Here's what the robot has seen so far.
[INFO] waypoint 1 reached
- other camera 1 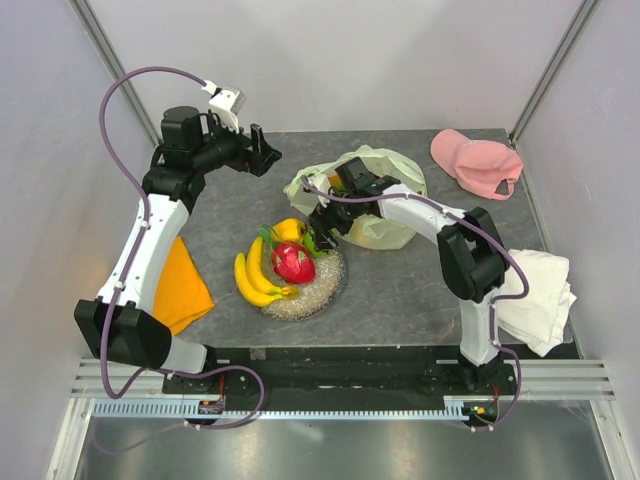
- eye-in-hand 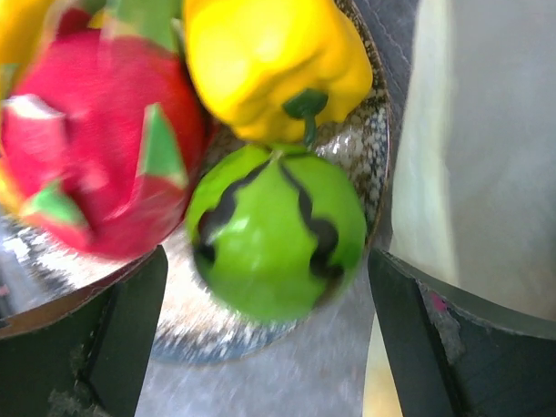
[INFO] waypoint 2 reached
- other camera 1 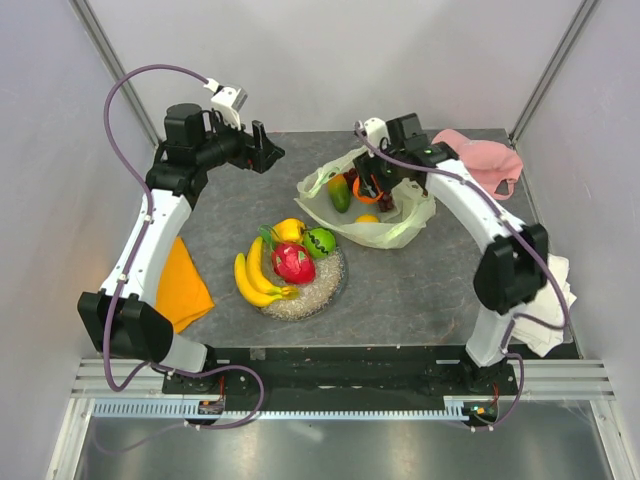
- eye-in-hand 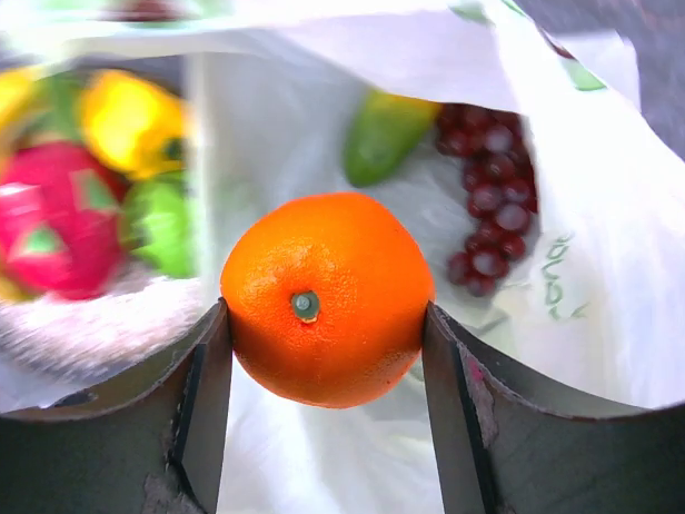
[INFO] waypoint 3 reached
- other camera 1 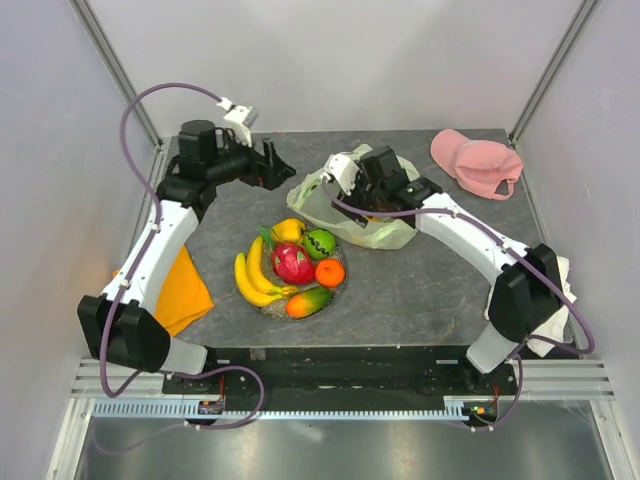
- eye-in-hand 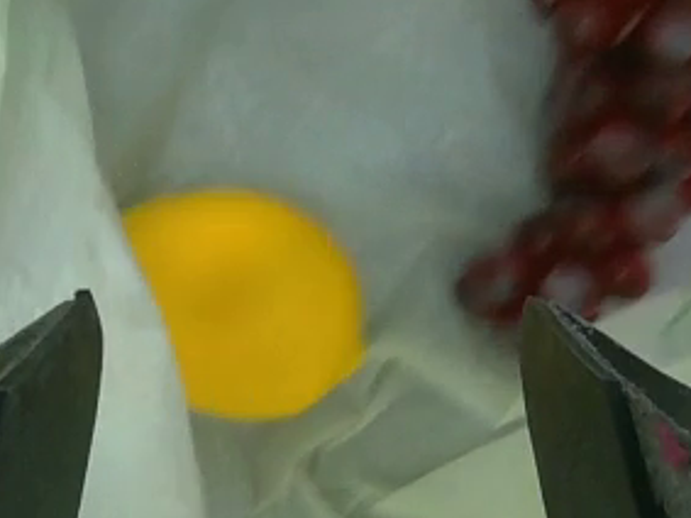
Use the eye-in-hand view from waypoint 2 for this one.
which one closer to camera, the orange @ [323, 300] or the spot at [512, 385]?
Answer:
Should be the spot at [512, 385].
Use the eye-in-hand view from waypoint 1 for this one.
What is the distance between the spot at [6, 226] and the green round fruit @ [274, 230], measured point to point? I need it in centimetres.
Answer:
I'd say 26.6 centimetres.
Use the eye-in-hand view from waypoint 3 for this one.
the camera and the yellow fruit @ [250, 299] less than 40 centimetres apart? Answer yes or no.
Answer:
Yes
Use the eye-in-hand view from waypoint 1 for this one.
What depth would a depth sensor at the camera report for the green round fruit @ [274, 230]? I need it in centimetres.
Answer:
13.1 centimetres or so.
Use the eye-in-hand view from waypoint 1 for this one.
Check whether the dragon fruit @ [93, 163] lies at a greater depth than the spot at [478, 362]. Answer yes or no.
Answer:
Yes
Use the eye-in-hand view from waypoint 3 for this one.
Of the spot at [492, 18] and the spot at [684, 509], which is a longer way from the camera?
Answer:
Farther: the spot at [492, 18]
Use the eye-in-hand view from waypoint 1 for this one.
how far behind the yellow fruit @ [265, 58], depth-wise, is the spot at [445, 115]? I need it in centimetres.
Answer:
5.6 centimetres farther.
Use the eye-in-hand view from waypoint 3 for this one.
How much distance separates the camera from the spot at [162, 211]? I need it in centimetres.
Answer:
Approximately 28.0 centimetres.
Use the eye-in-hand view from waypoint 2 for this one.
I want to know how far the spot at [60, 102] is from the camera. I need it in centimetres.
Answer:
It's about 32.0 centimetres away.
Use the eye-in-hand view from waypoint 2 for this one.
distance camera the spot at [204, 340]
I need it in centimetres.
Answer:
Roughly 10.8 centimetres.
